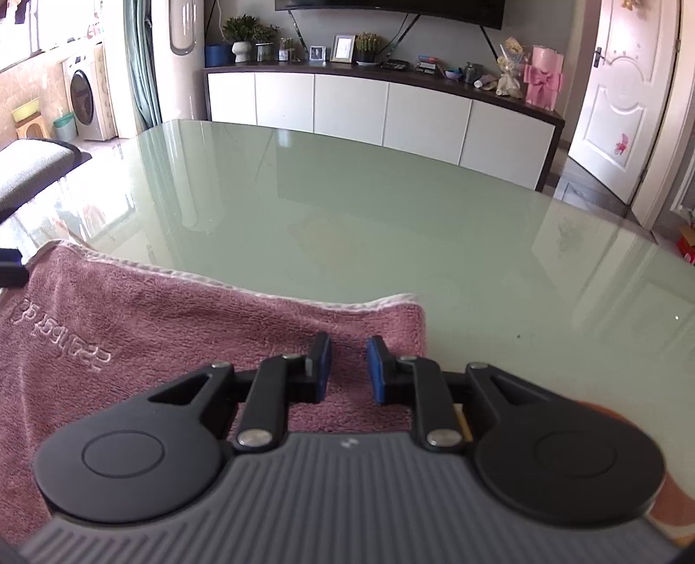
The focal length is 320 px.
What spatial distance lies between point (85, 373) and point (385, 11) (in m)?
1.78

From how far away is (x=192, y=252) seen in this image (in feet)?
0.72

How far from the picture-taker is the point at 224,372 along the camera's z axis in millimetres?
79

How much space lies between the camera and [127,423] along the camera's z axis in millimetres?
50

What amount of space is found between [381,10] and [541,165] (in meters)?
1.05

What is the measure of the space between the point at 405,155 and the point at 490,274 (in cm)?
20.7

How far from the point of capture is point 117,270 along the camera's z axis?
18.5 cm

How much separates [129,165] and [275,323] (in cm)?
35.6

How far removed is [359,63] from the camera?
4.645 ft

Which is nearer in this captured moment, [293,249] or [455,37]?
[293,249]

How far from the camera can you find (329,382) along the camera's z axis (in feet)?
0.42

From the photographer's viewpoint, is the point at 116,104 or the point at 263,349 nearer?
the point at 263,349

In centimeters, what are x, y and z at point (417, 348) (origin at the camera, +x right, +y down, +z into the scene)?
(2.9, 3.4, 13.5)

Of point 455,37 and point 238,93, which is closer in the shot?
point 455,37

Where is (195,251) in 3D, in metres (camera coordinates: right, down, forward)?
(-0.116, -0.013, 0.221)

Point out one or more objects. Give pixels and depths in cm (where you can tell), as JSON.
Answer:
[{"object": "white sideboard", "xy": [382, 109], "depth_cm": 130.5}, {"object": "embossed lettering", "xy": [61, 336]}, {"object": "white door", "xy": [621, 104]}, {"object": "glass", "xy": [391, 208]}]

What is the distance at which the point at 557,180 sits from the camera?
1655 mm

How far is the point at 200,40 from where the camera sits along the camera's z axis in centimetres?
148.2
